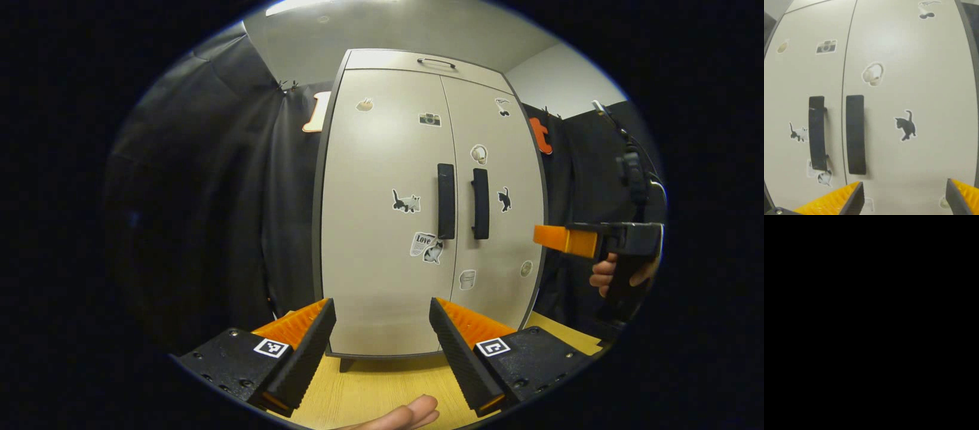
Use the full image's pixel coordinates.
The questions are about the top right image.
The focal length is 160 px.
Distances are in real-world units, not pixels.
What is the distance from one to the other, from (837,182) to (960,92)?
1.009ft

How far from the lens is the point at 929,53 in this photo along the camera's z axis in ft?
0.895

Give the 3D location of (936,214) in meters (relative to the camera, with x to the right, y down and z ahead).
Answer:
(0.122, 0.254, 0.238)

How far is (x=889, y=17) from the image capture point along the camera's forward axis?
300 mm

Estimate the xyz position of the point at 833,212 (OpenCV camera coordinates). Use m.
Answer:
(-0.032, 0.082, 0.088)

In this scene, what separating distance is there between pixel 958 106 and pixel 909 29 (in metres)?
0.203

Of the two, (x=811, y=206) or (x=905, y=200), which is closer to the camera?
(x=811, y=206)

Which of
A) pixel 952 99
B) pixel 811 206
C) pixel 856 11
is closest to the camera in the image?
pixel 811 206

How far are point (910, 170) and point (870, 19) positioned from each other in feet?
1.188

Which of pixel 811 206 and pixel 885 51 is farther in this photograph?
pixel 885 51

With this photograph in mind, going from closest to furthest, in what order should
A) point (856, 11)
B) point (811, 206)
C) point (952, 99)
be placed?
point (811, 206), point (952, 99), point (856, 11)

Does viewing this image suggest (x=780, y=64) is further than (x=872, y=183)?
Yes

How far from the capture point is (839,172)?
285mm

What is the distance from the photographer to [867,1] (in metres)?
0.320

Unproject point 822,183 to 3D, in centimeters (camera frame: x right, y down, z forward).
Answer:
(-11.0, 17.4, 28.9)

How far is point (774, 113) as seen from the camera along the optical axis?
0.323 m

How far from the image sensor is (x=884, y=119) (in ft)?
0.903

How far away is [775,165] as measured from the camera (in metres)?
0.314

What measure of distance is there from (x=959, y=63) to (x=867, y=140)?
237 mm

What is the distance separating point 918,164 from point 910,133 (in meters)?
0.066

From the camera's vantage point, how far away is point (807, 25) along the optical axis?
33.9cm

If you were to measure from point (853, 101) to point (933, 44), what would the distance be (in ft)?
0.648

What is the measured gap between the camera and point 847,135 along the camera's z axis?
0.243 metres
